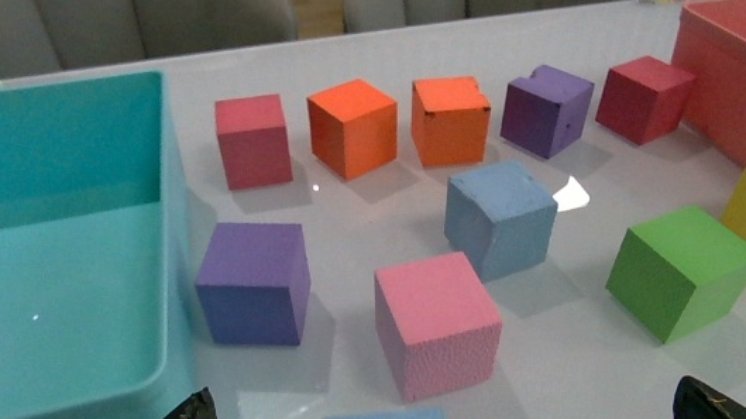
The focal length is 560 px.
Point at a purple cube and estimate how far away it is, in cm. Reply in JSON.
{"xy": [254, 284], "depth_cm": 33.9}
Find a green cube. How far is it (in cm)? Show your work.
Position in the image: (680, 274)
Edge pixels: (641, 320), (716, 220)
Span in the image = sqrt((716 - 641)**2 + (320 - 220)**2) = 125 px
Real span ~ 8.3 cm
Depth = focal length * real span / span in the image = 560 * 8.3 / 125 = 37.2 cm
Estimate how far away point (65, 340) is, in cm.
38.8
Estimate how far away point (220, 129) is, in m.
0.468
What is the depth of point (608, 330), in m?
0.391
